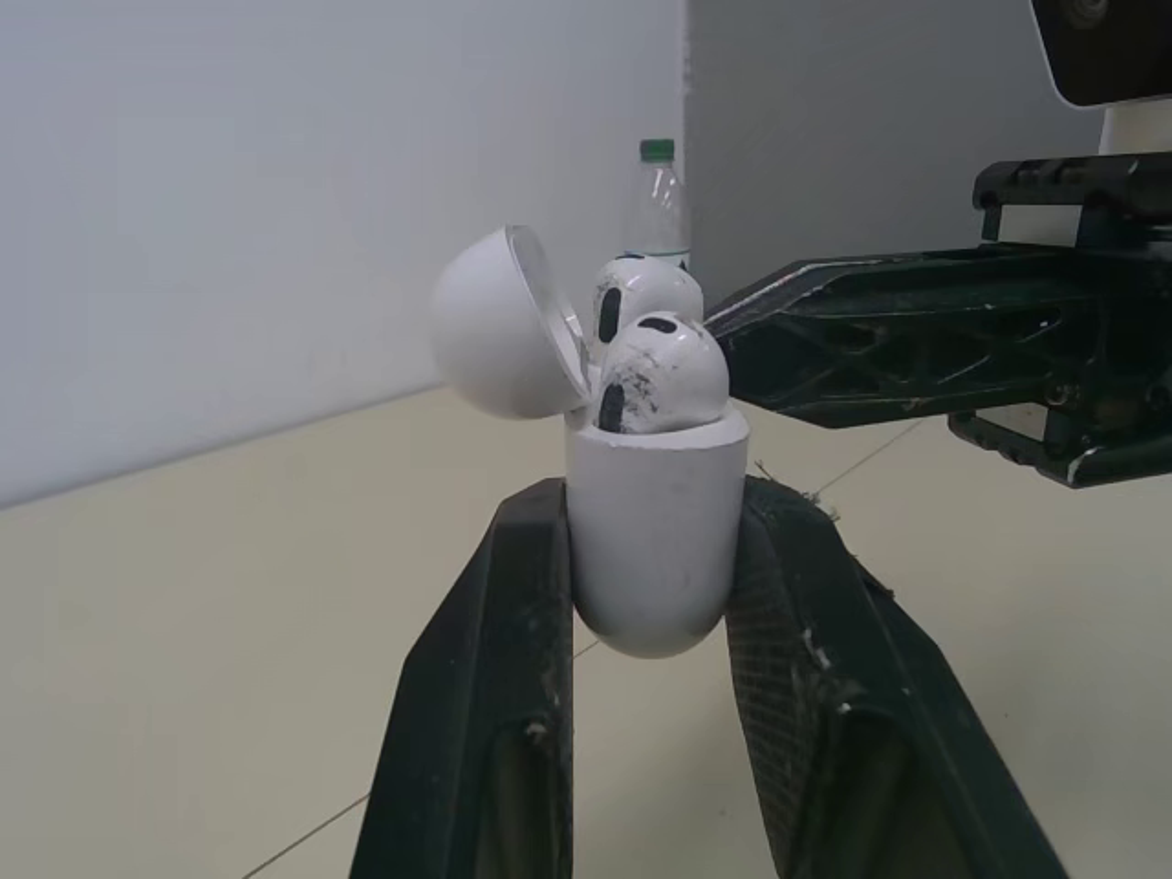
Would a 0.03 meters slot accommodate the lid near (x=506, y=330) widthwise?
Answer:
Yes
